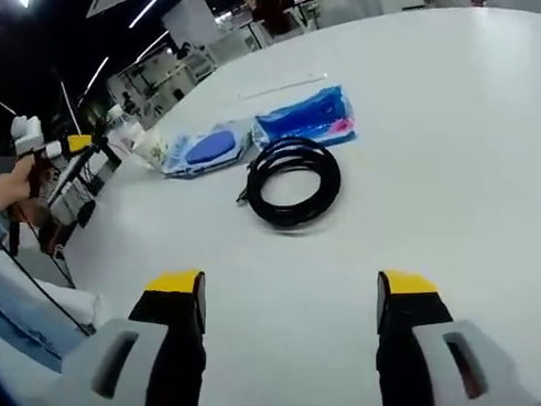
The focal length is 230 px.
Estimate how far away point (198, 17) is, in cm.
438.5
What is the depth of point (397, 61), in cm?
37.1
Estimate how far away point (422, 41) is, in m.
0.401
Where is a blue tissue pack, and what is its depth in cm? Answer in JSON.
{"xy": [322, 118], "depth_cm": 30.3}
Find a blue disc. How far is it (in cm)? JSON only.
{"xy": [216, 143], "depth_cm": 38.7}
